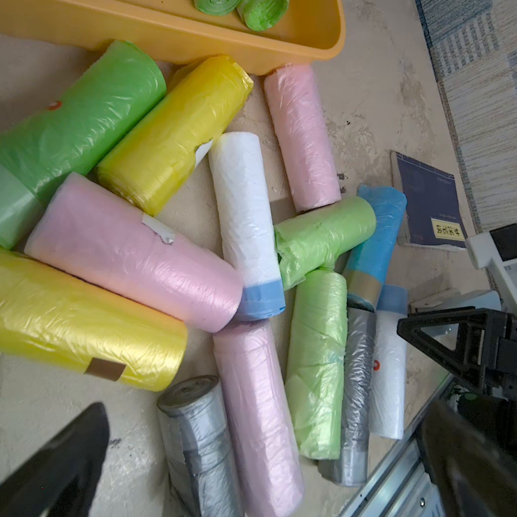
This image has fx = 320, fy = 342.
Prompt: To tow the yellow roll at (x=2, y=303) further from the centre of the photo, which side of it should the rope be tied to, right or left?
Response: Left

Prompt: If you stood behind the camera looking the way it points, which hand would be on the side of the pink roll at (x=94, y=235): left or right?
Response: Left

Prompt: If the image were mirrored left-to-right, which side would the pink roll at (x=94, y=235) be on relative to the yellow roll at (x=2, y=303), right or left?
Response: Left

